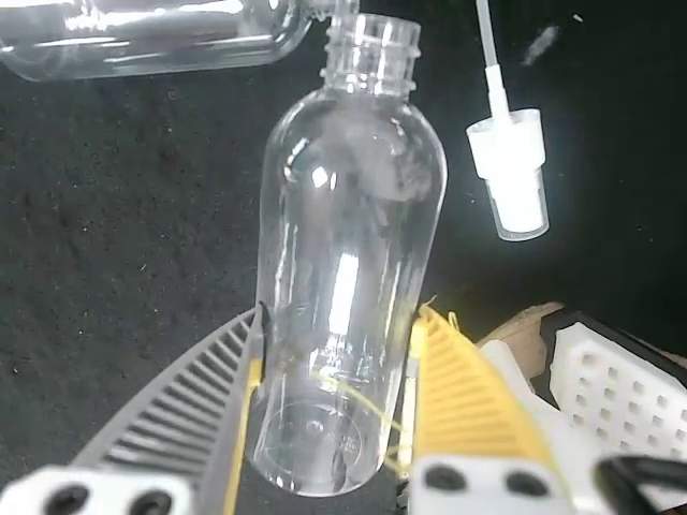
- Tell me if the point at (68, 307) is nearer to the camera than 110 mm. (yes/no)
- no
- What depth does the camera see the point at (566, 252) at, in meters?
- 0.192 m
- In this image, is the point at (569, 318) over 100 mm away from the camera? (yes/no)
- yes
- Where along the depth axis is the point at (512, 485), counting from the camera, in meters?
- 0.076 m
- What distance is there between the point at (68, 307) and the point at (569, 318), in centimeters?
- 22.9 cm
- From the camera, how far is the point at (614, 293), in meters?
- 0.193 m
